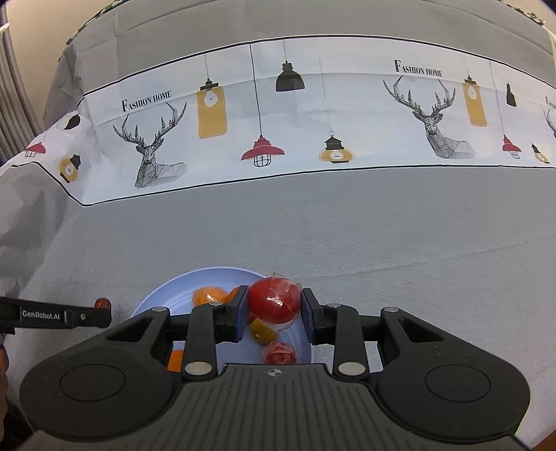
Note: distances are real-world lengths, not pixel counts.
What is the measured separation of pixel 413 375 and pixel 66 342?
39.3 cm

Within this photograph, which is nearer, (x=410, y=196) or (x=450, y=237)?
(x=450, y=237)

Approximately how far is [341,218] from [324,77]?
311 mm

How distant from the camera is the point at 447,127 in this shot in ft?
1.484

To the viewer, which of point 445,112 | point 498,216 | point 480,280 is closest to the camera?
point 480,280

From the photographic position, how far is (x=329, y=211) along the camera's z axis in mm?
365

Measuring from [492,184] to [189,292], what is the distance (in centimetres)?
54.8

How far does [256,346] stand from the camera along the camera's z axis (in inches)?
9.36

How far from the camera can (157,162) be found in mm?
507

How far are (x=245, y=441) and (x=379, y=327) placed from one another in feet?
0.226

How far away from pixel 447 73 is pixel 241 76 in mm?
478

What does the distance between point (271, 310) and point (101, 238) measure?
0.400 meters

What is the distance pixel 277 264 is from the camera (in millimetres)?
312

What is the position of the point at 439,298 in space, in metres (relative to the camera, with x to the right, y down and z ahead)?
(0.184, 0.075, 0.243)

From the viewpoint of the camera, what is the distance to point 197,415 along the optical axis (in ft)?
0.134

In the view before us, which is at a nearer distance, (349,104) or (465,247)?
(465,247)

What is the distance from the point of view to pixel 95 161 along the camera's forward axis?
52.0cm

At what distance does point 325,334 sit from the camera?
0.315 ft

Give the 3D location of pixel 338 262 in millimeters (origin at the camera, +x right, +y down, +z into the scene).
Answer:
(74, 37, 302)

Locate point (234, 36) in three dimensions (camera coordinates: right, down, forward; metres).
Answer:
(-0.087, -0.412, 0.427)

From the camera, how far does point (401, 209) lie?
350mm

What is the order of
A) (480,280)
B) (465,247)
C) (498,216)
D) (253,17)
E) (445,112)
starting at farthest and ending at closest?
(445,112) > (253,17) > (498,216) > (465,247) > (480,280)

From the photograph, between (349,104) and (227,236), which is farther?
(349,104)
